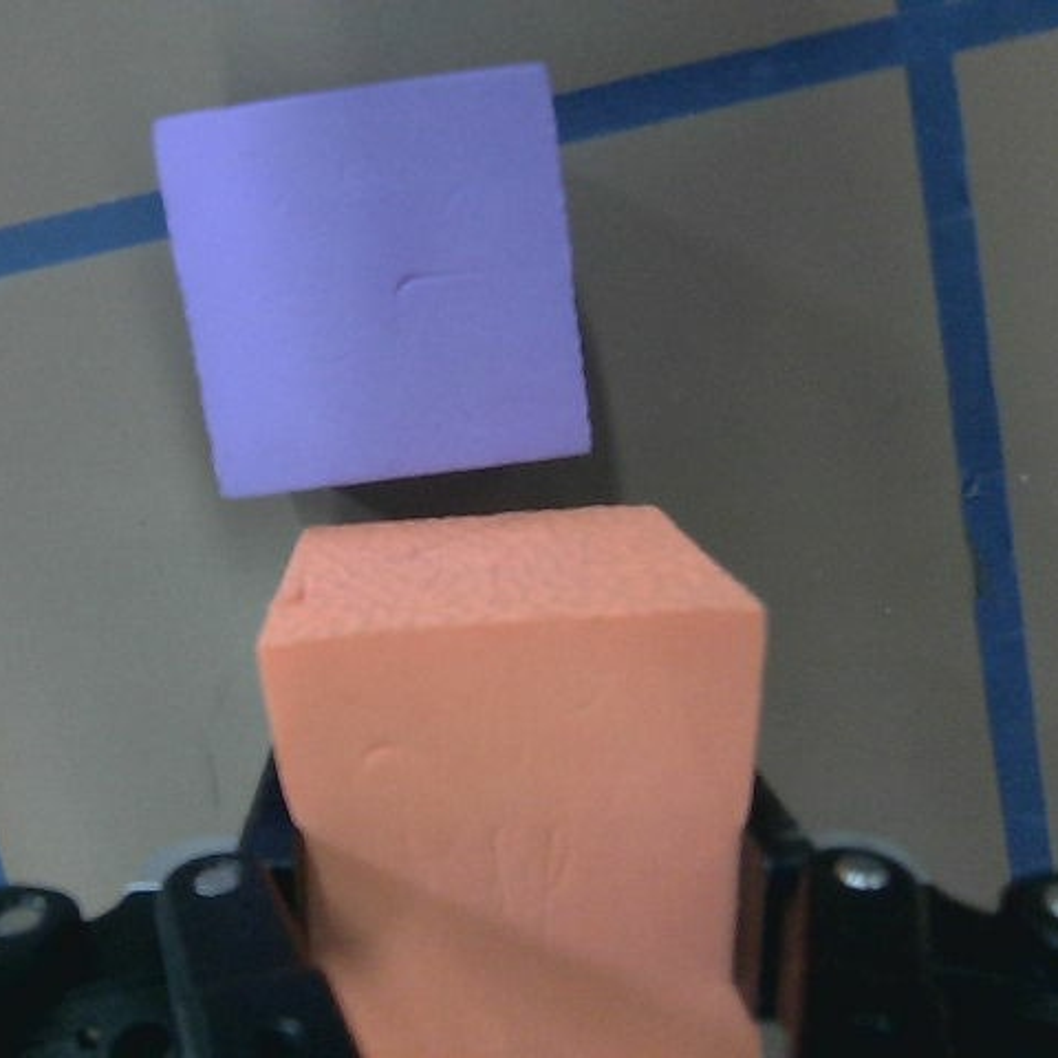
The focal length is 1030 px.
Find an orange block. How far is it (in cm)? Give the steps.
Pixel: (514, 695)
Endpoints: (283, 782), (750, 782)
Span in pixels = 750 - 283 = 467 px
Physical span: about 5.4 cm
Depth = focal length * physical span / span in pixels = 1030 * 5.4 / 467 = 11.9 cm
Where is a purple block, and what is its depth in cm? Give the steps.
Pixel: (373, 247)
Endpoints: (349, 89), (398, 476)
Span in pixels = sqrt((398 - 349)^2 + (476 - 89)^2) = 390 px
Physical span: about 5.9 cm
Depth = focal length * physical span / span in pixels = 1030 * 5.9 / 390 = 15.6 cm
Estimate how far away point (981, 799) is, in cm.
23.8
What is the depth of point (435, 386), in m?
0.16
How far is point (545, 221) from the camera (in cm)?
15.8
